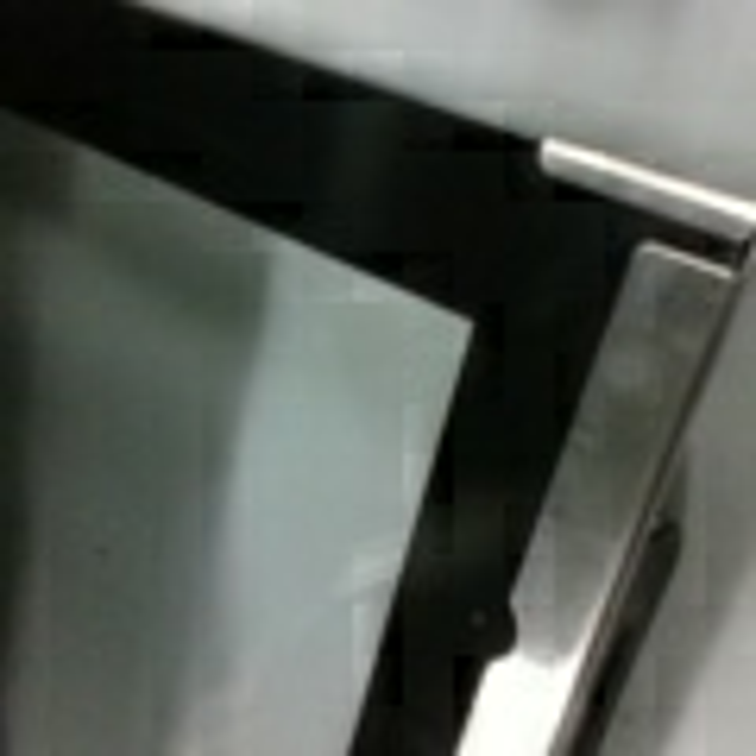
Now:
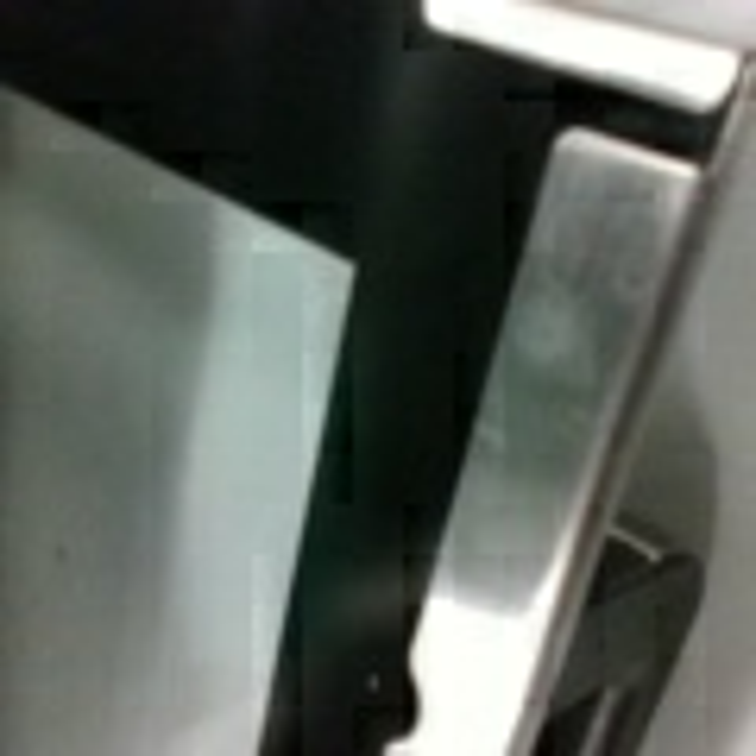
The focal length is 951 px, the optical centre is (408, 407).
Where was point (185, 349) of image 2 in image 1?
[238, 369]
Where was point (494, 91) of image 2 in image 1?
[591, 214]
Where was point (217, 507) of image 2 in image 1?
[263, 501]
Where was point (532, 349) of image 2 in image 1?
[615, 381]
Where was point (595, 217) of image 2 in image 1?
[664, 298]
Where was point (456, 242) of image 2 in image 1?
[559, 309]
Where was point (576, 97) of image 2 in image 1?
[651, 223]
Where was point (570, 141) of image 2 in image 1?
[647, 248]
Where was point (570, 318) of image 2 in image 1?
[644, 361]
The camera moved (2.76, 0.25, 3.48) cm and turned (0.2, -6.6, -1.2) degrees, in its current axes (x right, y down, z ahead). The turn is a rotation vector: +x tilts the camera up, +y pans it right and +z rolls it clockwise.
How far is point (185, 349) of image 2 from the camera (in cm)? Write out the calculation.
Same point in image 1: (238, 369)
Lens distortion: small
Without the rotation = (238, 369) rotated by (-0.2, 6.6, 1.2) degrees = (350, 370)
Parallax in x = 350 - 185 = 165 px
Pixels from centre = 350 - 408 = -58 px
Depth = (focal length * move right - pixels from centre * move ahead) / parallax = (951 * 2.76 - (-58) * 3.48) / 165 = (2624.76 - (-201.84)) / 165 = 2826.6 / 165 = 17.1 cm
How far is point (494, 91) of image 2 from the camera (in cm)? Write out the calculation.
Same point in image 1: (591, 214)
Lens distortion: small
Without the rotation = (591, 214) rotated by (-0.2, 6.6, 1.2) degrees = (712, 217)
Parallax in x = 712 - 494 = 218 px
Pixels from centre = 712 - 408 = 304 px
Depth = (focal length * move right - pixels from centre * move ahead) / parallax = (951 * 2.76 - 304 * 3.48) / 218 = (2624.76 - 1057.92) / 218 = 1566.84 / 218 = 7.2 cm
